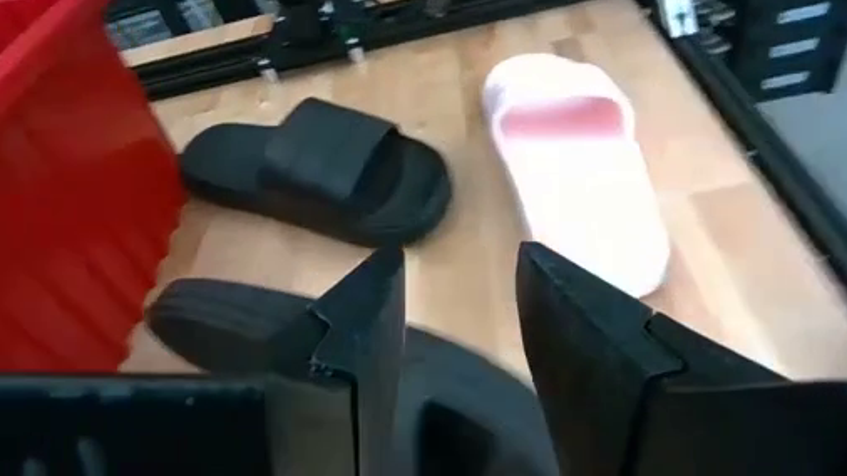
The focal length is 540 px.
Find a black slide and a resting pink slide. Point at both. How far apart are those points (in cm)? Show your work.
Black slide: at (328, 173), depth ~ 39.8 cm
Resting pink slide: at (556, 106), depth ~ 40.4 cm
Gap across the image ~ 17.6 cm
Depth gap = 40.4 - 39.8 = 0.6 cm
Total distance = sqrt(gap across the image**2 + depth gap**2) = sqrt(17.6**2 + 0.6**2) = 17.6 cm
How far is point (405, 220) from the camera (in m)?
0.39
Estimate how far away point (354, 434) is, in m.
0.07
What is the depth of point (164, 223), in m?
0.46
